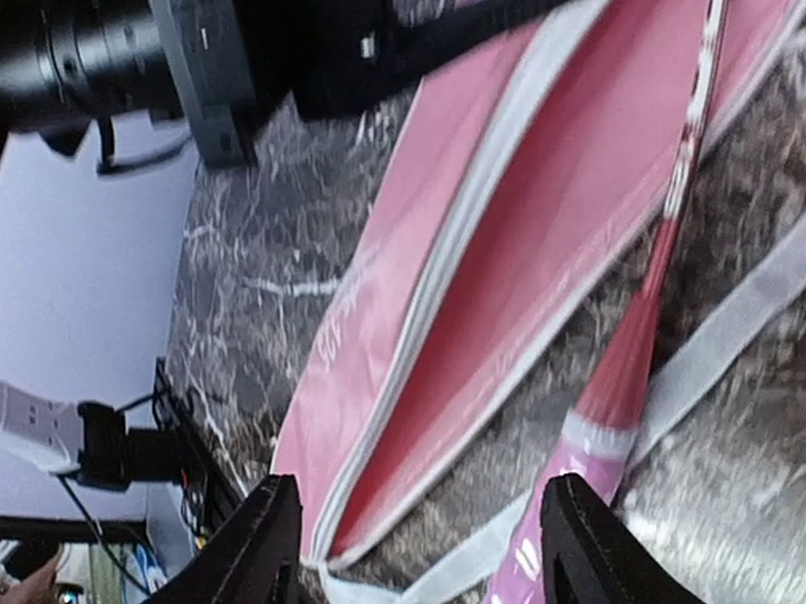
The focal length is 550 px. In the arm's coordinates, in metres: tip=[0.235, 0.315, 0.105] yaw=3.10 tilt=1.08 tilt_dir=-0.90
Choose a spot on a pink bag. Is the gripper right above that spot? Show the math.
Pink bag: pixel (399, 387)
Where the gripper would land: (660, 441)
Gap right in the image ≈ -0.093 m
Gap up in the image ≈ 0.021 m
Image right, in the arm's axes = (cos(yaw), sin(yaw)) = (cos(3.10), sin(3.10)) = (-0.999, 0.042)
Image up, in the arm's axes = (-sin(yaw), cos(yaw)) = (-0.042, -0.999)
Move = gap right × image right + gap up × image up = -0.093 × (-0.999, 0.042) + 0.021 × (-0.042, -0.999) = (0.092, -0.025) m
New position = tip + move = (0.235, 0.315) + (0.092, -0.025) = (0.327, 0.290) m
Length of the move = √(0.092² + (-0.025)²) = 0.095 m
Lined up (within 0.02 m)? 0.095 ≥ 0.02, so no
